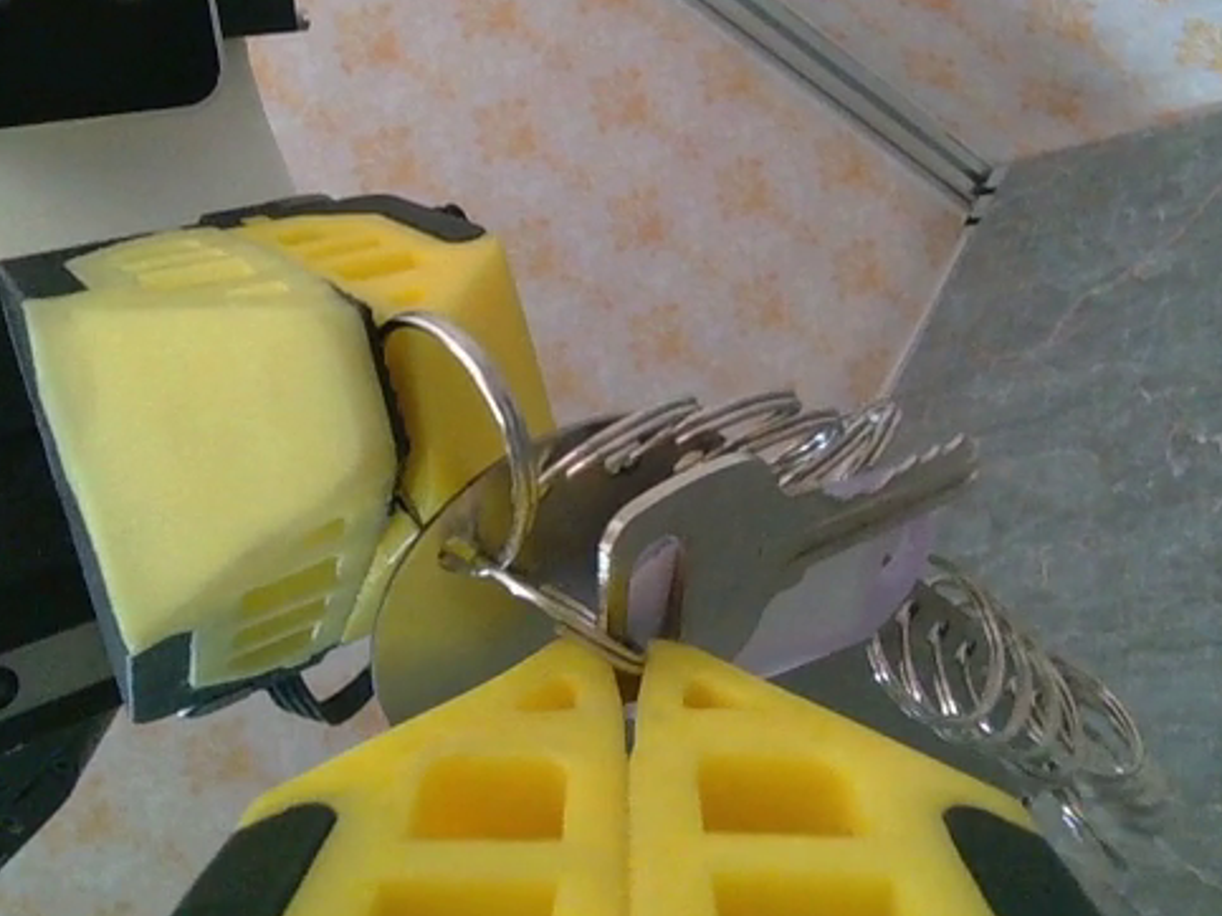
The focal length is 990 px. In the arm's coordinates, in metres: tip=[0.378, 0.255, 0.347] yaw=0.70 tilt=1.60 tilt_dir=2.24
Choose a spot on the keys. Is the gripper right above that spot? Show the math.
Keys: pixel (742, 535)
Where the gripper would land: (641, 695)
Offset right in the picture ~ 0.014 m
Offset up in the picture ~ 0.013 m
Picture right, in the arm's axes = (cos(yaw), sin(yaw)) = (cos(0.70), sin(0.70)) = (0.765, 0.644)
Picture up, in the arm's axes = (-sin(yaw), cos(yaw)) = (-0.644, 0.765)
Move = offset right * picture right + offset up * picture up = 0.014 * (0.765, 0.644) + 0.013 * (-0.644, 0.765) = (0.002, 0.019) m
New position = tip + move = (0.378, 0.255) + (0.002, 0.019) = (0.380, 0.274) m
Distance to move = sqrt(0.002**2 + 0.019**2) = 0.019 m
Lined up (within 0.02 m)? 0.019 < 0.02, so yes
